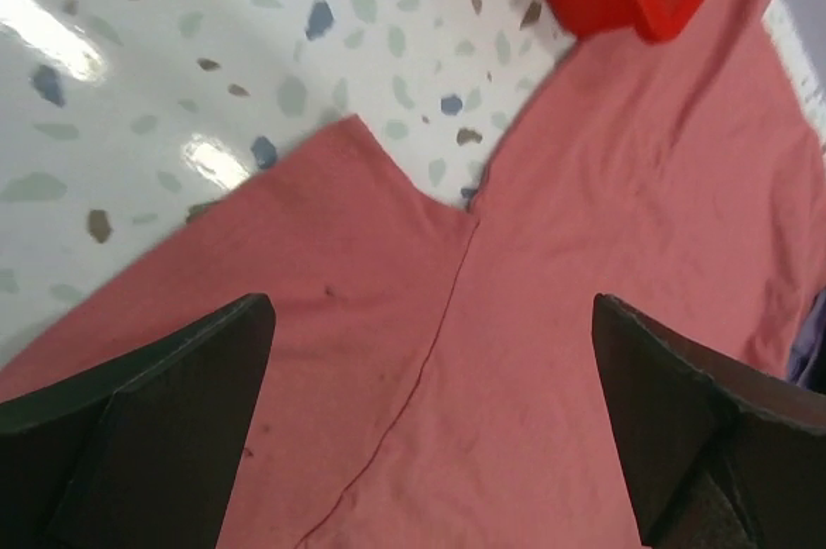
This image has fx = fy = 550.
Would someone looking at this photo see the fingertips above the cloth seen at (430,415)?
yes

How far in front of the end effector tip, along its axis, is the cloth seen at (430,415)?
4.8 cm

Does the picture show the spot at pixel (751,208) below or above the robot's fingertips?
above

